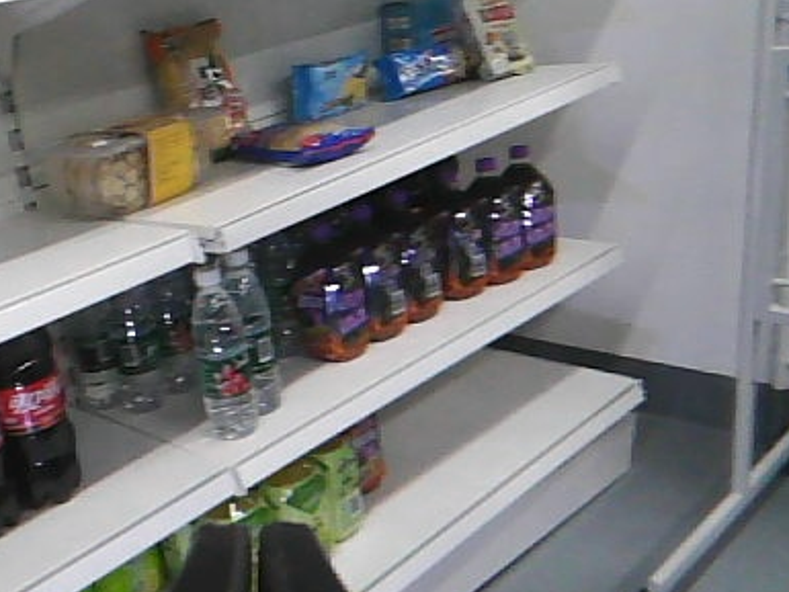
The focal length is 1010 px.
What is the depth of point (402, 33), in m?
1.786
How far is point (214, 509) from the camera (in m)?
1.277
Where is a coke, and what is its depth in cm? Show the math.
Pixel: (42, 463)
Opposite edges: (2, 427), (66, 412)
Span in pixels = sqrt((66 - 2)^2 + (427 - 412)^2) = 66 px
Physical span ≈ 7.3 cm
Distance from the camera = focal length * physical span / span in pixels = 1010 * 7.3 / 66 = 111.7 cm
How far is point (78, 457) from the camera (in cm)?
120.7
